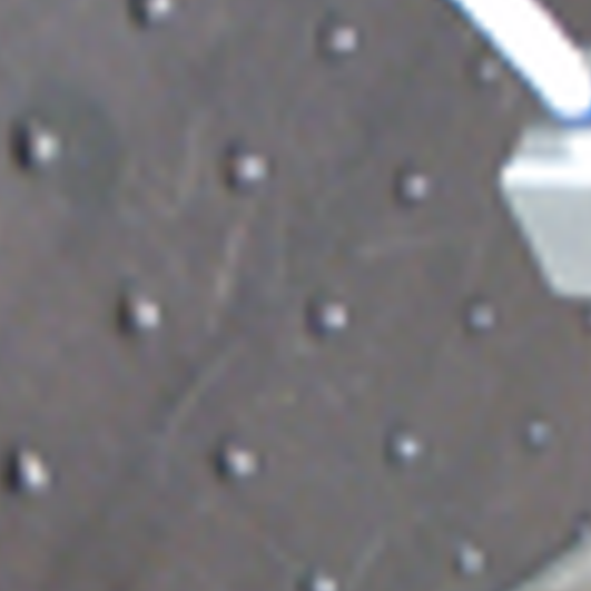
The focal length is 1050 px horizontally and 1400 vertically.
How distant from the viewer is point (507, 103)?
0.19 metres

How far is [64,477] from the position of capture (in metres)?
0.15

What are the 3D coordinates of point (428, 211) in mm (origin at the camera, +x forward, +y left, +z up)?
(184, -24, 11)

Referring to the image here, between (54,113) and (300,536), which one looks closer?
(54,113)

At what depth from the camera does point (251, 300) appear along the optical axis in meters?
0.16

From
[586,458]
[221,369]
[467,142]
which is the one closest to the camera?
[221,369]

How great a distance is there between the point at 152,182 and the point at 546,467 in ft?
0.32

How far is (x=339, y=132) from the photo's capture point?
6.77 inches

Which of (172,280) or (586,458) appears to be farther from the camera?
(586,458)

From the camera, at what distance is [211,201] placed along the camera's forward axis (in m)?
0.16

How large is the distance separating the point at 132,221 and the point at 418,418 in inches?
2.41

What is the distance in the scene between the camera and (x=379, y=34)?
6.93 inches

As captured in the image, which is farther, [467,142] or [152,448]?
[467,142]

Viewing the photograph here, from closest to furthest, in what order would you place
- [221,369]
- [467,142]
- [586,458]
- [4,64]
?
[4,64] → [221,369] → [467,142] → [586,458]

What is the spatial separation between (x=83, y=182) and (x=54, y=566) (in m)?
0.04

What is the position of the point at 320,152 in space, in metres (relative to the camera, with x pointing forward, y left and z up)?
(0.170, -0.004, 0.017)

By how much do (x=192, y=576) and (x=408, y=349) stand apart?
49mm

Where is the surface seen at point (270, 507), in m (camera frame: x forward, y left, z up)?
(0.168, 0.004, -0.026)

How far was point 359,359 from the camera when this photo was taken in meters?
0.18

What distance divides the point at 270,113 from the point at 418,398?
48mm

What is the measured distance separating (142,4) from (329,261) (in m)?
0.04

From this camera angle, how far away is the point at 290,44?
166mm

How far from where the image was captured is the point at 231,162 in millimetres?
162
